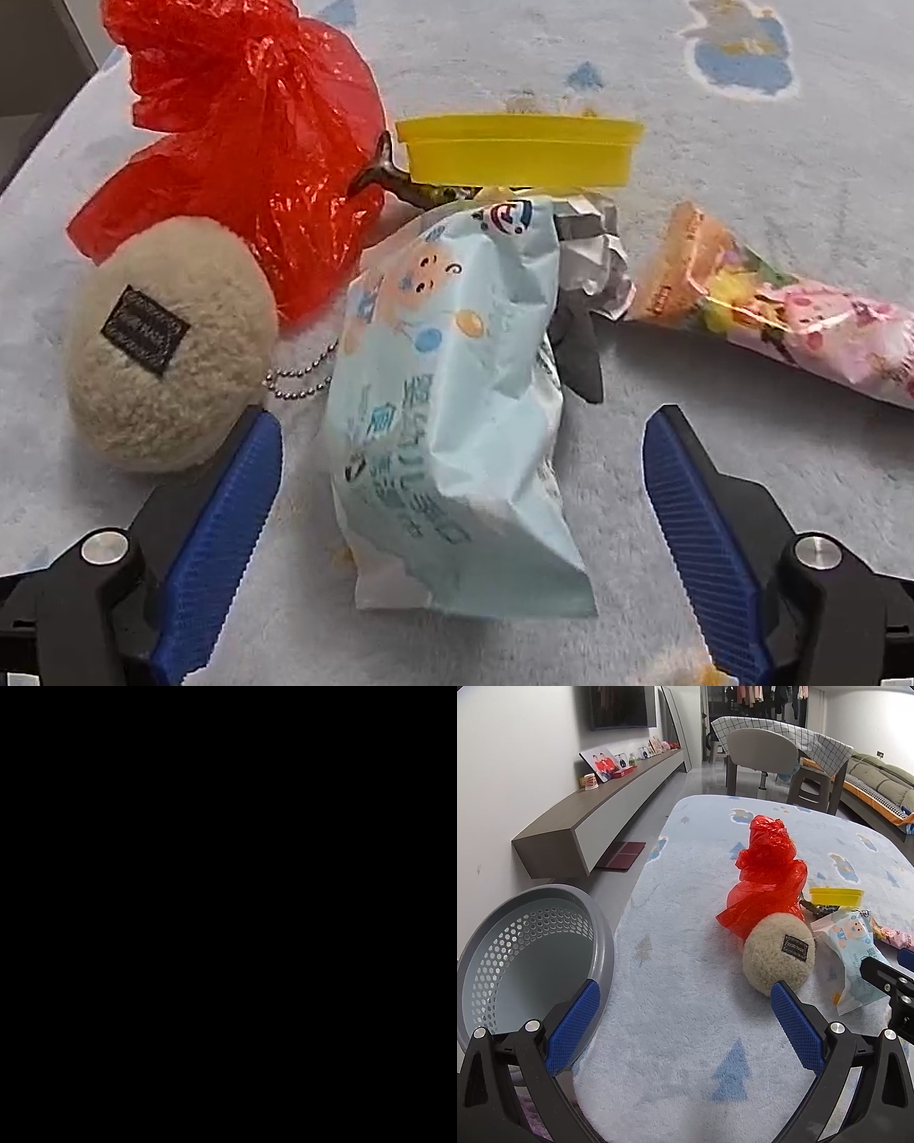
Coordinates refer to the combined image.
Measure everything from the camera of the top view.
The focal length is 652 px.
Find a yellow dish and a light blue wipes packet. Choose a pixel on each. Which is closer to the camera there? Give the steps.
Yellow dish: at (522, 153), depth ≈ 18.3 cm
Light blue wipes packet: at (446, 351), depth ≈ 13.3 cm
Compare the depths: 13.3 < 18.3
Closer to the camera: light blue wipes packet
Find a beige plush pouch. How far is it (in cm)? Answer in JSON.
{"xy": [164, 351], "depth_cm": 15.5}
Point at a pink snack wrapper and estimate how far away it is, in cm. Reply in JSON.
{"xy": [828, 339], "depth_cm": 15.9}
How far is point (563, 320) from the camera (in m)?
0.168
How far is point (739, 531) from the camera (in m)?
0.078
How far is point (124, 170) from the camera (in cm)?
19.0
